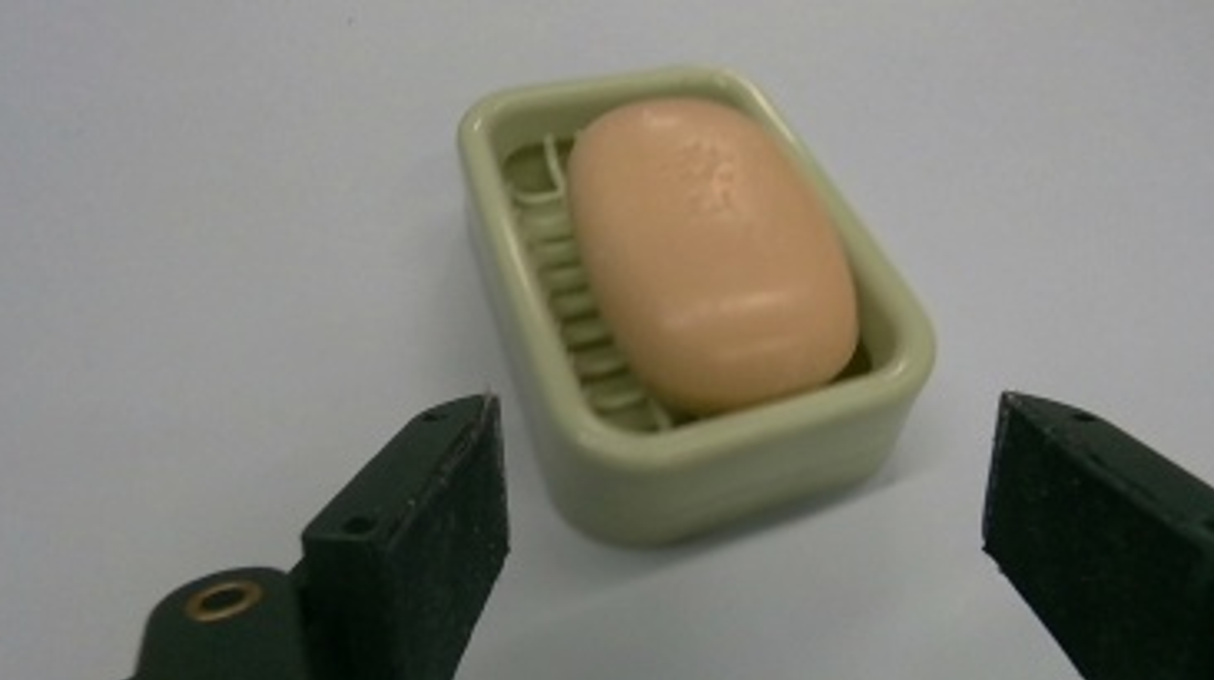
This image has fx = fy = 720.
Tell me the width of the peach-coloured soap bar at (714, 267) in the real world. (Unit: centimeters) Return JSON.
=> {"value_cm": 5.4}
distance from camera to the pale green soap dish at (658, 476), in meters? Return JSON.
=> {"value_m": 0.140}
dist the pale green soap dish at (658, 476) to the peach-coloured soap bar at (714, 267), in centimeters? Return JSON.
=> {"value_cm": 4.4}
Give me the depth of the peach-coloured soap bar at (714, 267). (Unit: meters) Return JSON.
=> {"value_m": 0.147}
